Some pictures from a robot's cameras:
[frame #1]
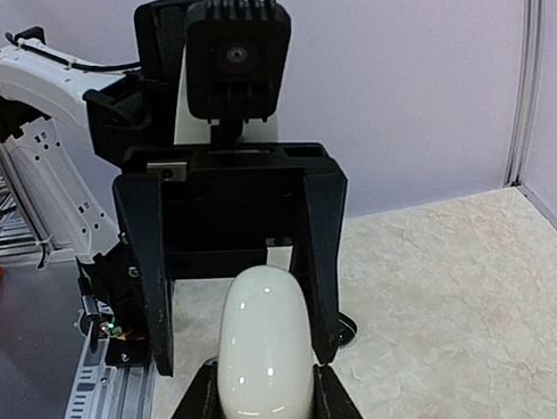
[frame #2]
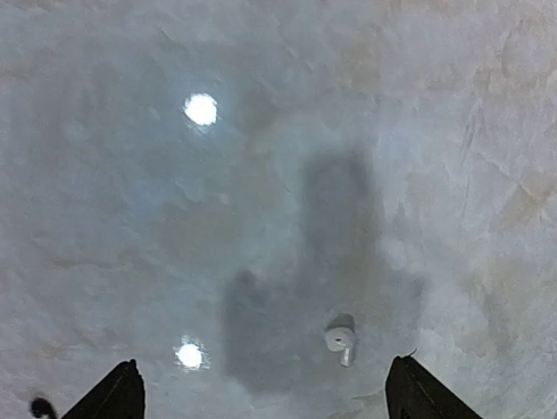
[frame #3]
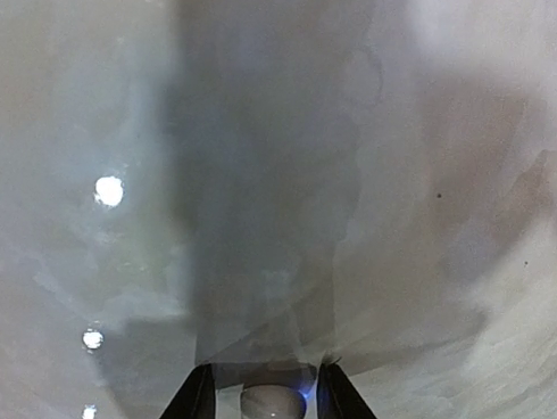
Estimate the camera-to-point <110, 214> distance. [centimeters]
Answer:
6.7 centimetres
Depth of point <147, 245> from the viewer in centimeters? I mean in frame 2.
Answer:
22.4 centimetres
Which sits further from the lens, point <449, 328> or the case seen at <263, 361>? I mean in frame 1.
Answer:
point <449, 328>
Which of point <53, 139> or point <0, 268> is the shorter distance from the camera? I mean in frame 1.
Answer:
point <53, 139>
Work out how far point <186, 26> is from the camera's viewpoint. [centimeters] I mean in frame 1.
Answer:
11.8 centimetres
